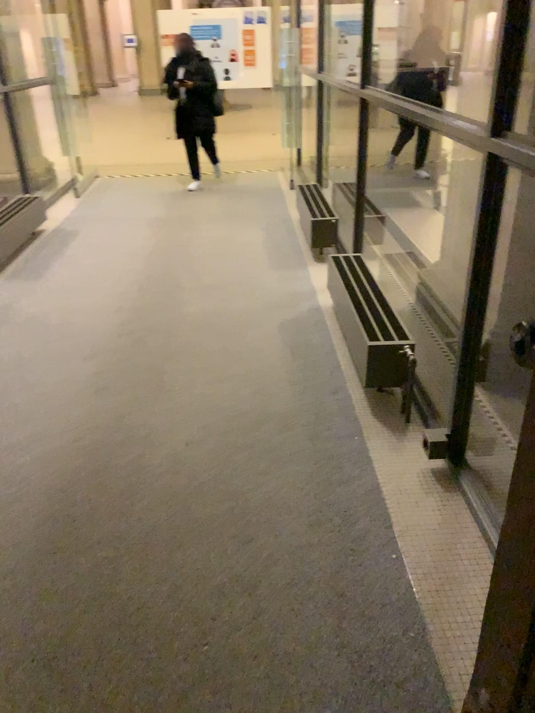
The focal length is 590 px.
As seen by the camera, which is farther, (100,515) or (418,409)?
(418,409)

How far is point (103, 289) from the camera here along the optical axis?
390cm

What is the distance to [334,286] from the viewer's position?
9.86 ft

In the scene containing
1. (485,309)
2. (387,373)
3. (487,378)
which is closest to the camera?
(485,309)

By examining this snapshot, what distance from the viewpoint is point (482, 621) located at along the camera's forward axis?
1.12 m

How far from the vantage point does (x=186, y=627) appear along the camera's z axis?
1.61 metres

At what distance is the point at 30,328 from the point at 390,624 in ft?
8.60

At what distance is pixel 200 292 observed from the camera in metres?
3.80

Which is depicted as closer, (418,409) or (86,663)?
(86,663)

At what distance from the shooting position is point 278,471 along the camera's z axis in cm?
219

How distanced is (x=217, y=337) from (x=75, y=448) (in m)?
1.10

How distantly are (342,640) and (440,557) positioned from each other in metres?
0.43

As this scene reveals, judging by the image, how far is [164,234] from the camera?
4.93 m

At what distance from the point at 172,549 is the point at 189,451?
1.65 feet

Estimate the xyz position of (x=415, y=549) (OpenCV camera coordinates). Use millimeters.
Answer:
(462, 620, 1836)

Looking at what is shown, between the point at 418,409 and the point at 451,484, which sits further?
the point at 418,409

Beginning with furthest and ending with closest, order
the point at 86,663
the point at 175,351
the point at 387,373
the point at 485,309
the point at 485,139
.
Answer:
1. the point at 175,351
2. the point at 387,373
3. the point at 485,309
4. the point at 485,139
5. the point at 86,663

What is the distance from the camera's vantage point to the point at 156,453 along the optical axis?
231 cm

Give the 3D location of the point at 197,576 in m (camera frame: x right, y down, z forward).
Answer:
(-0.20, 0.68, 1.77)

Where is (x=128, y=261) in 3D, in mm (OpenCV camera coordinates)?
(-1018, -641, 4363)

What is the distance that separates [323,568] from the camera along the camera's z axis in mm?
1777

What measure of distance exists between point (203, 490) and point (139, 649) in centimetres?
63

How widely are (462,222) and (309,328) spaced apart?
96 centimetres
